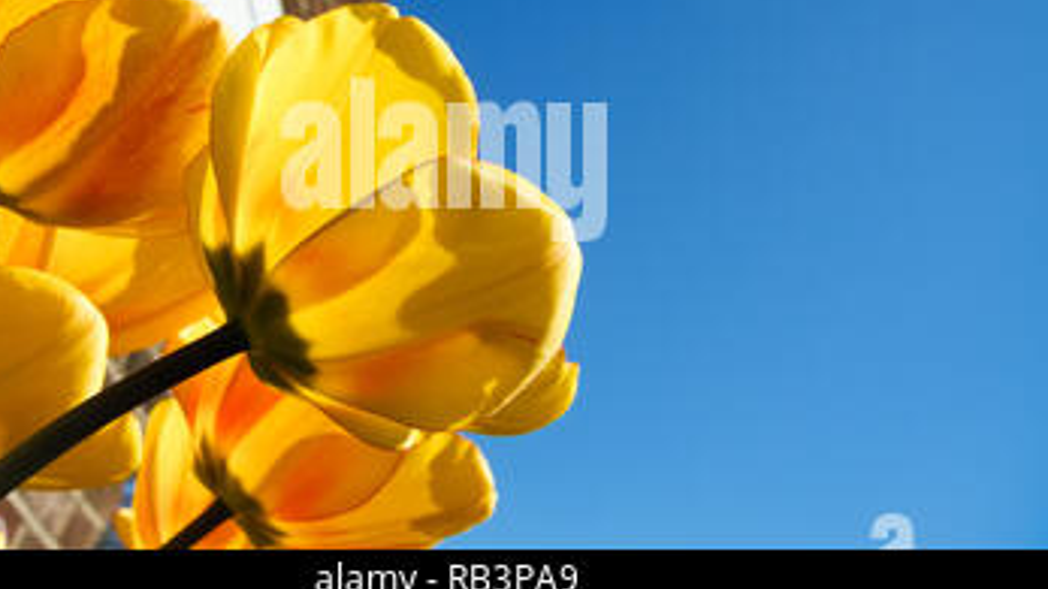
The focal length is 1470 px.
Question: From this photo, how wide is the tulip petal at pixel (424,303)? A rough figure will do.
Answer: ~0.04 meters.

Question: Need to know how long the tulip flower at pixel (385,240) is before moving on. A rough figure will do.
Answer: ~0.08 meters.

Question: What's the distance between the tulip flower at pixel (385,240) and the green stem at pixel (70,433)? A rough figure will do.
Answer: ~0.06 meters.

Question: For this image, determine the depth of the tulip petal at pixel (424,303). A rough figure will do.
Answer: ~0.24 meters.

